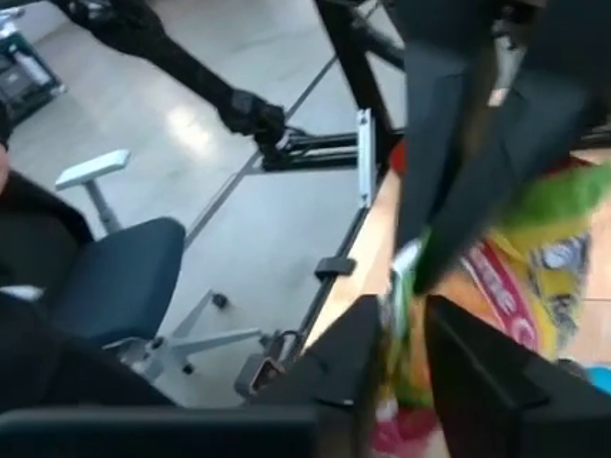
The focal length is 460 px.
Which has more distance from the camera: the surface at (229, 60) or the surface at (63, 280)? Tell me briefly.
The surface at (229, 60) is farther.
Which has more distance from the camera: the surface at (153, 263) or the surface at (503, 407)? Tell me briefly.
The surface at (153, 263) is farther.
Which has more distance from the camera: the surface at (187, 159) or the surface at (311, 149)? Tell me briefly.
The surface at (187, 159) is farther.
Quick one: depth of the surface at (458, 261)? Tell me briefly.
Roughly 0.11m.
